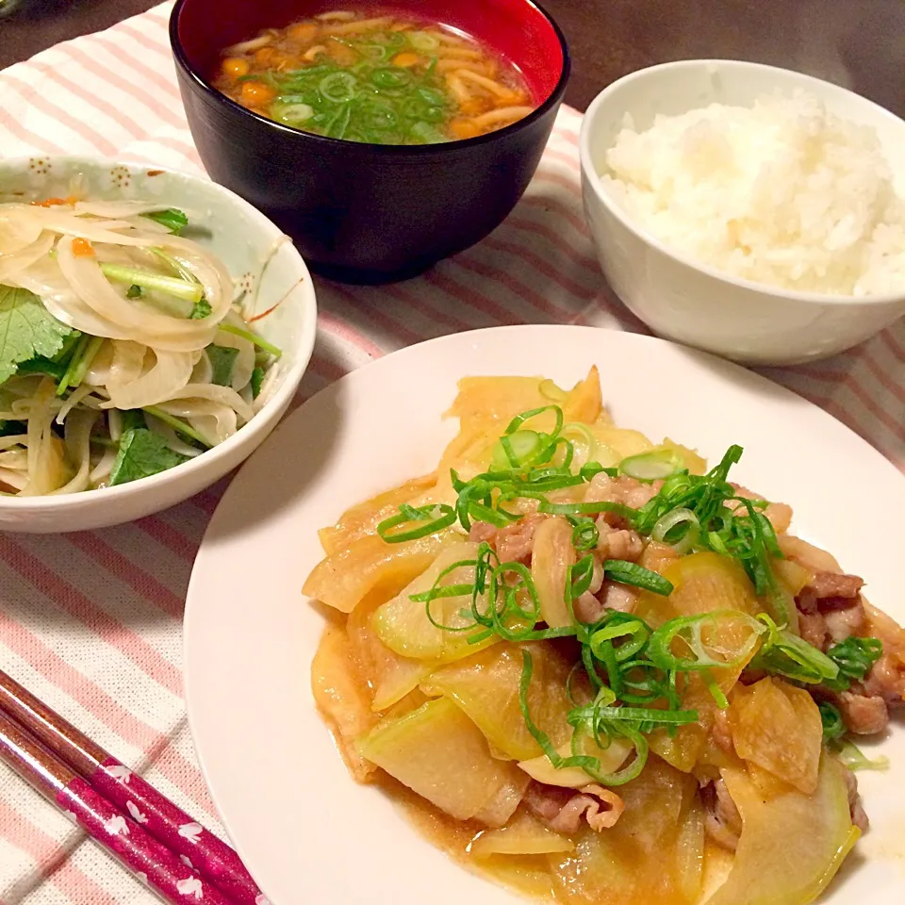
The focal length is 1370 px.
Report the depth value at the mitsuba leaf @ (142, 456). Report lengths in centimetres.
About 41.0 cm.
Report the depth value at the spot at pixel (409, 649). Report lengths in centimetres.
About 38.5 cm.
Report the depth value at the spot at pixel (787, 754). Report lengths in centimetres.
About 37.1 cm.
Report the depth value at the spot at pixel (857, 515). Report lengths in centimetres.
About 45.1 cm.
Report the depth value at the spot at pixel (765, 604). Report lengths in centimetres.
About 39.8 cm.
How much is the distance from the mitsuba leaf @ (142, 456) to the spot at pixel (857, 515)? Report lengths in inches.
About 9.1 in.
